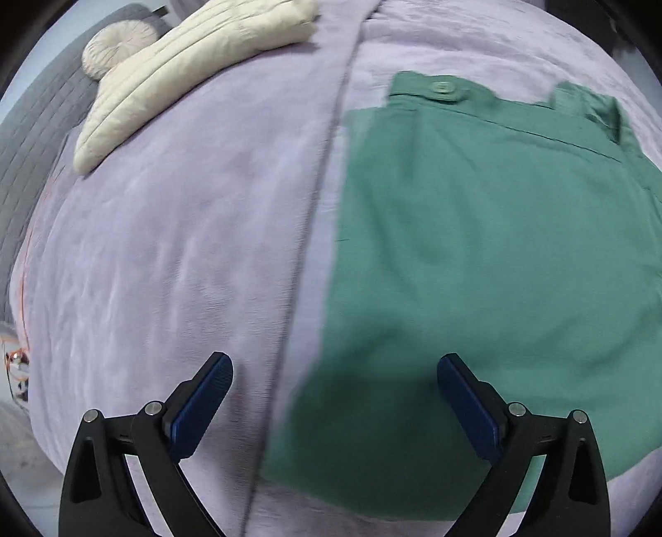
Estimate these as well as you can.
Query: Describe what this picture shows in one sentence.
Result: Two black gripper fingers with dark blue pads reach over a pale purple blanket on which a green garment is laid out, with a padded cream item near the top left.
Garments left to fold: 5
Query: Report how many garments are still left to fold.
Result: 5 garments
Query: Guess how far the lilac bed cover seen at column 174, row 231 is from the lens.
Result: The camera is 16.3 centimetres from the lilac bed cover seen at column 174, row 231.
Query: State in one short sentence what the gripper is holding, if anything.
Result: The gripper is open and isn't holding anything.
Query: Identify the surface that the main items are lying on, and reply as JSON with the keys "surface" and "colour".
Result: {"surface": "soft bed cover or blanket", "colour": "lilac"}
